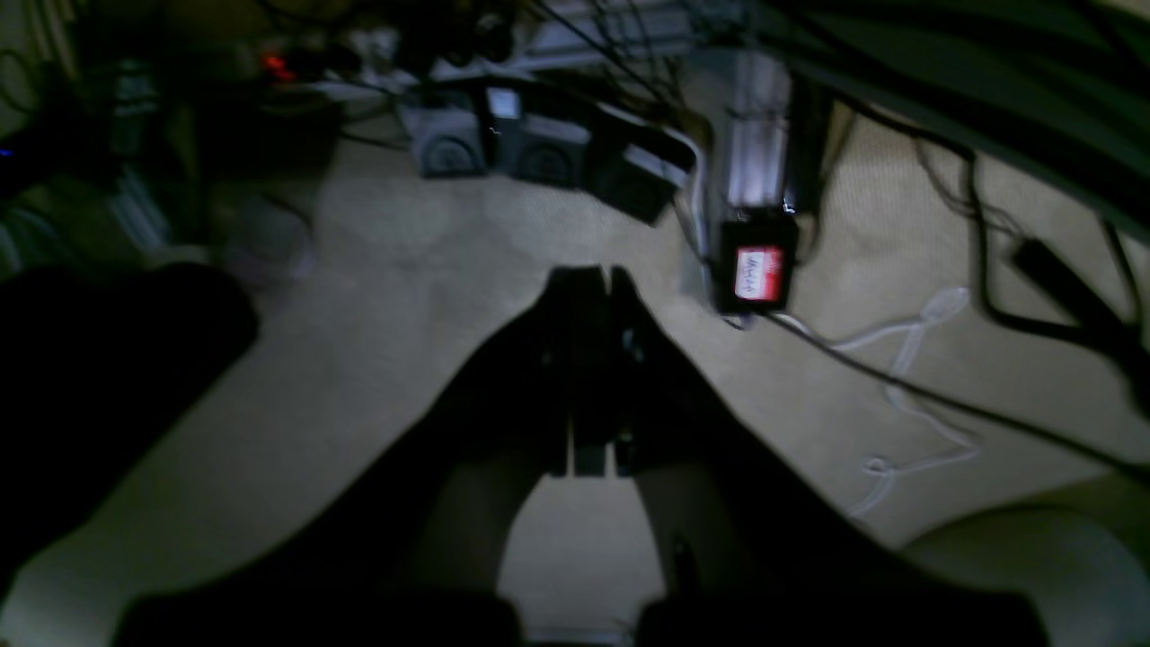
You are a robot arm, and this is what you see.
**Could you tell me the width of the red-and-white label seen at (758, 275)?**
6.2cm

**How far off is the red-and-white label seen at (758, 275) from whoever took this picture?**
65.6cm

